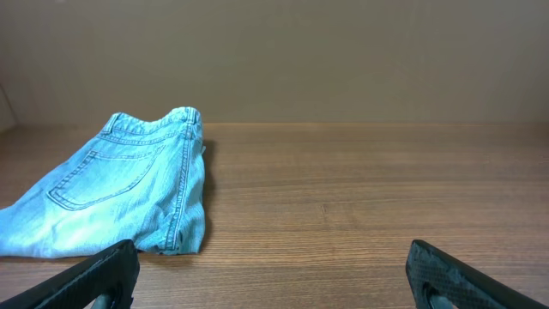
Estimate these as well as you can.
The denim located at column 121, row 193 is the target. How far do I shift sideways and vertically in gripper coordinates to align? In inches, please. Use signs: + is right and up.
[-7.4, -4.7]
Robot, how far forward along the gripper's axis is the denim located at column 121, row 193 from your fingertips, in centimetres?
21.2
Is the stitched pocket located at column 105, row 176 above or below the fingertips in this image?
above
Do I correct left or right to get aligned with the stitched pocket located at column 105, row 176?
left
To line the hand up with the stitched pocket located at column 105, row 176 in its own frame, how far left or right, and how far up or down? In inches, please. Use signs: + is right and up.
[-9.5, -5.1]
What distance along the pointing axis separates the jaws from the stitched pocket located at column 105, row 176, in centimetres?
27.1
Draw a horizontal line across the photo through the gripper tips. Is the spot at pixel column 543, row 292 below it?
yes
